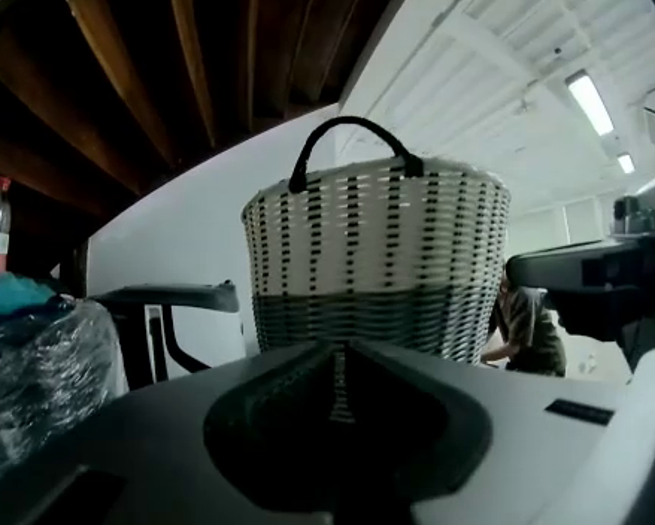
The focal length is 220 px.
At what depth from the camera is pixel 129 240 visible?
3.994 ft

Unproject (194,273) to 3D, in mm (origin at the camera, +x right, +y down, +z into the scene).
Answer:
(-833, 88, 1328)

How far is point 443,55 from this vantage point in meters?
1.124

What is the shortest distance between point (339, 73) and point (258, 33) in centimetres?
81.2

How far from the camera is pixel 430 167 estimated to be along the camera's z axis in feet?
0.655

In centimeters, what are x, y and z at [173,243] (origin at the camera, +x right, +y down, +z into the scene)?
(-98.5, -9.3, 130.0)

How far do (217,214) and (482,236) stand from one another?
1.491 meters

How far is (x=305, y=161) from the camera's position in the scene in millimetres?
234

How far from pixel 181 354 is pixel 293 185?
3.094ft

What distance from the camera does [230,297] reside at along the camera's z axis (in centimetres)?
104.2

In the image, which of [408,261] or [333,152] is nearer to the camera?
[408,261]

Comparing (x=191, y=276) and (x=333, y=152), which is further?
(x=333, y=152)

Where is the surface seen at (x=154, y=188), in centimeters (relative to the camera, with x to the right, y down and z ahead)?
(-115.5, -45.0, 124.2)

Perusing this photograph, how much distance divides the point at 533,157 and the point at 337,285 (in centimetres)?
402.1

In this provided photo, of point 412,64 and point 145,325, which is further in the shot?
point 412,64

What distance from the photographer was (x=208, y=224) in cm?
136.2

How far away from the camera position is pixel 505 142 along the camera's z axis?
2161 millimetres

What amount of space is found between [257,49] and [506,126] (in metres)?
2.669

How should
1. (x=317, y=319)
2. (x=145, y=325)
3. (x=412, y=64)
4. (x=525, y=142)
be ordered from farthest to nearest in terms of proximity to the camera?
(x=525, y=142) → (x=412, y=64) → (x=145, y=325) → (x=317, y=319)

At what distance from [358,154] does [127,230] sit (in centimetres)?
248.7

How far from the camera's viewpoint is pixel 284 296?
26.3cm

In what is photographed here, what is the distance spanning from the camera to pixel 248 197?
4.734ft

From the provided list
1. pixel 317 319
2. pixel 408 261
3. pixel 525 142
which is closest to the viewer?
pixel 408 261
